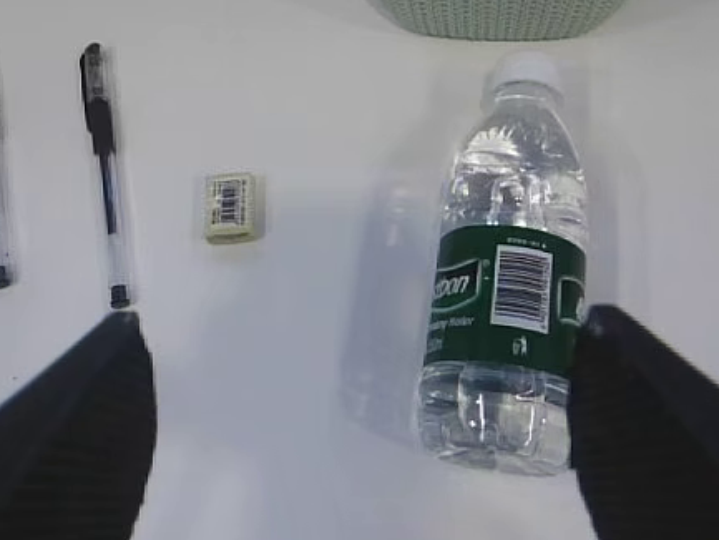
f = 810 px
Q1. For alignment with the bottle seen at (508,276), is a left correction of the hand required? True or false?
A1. False

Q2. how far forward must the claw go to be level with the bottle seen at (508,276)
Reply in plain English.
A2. 15.8cm or so.

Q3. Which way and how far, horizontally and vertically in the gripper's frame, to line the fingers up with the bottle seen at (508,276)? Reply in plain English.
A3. It's 6.0cm right and 9.2cm down in the gripper's frame.

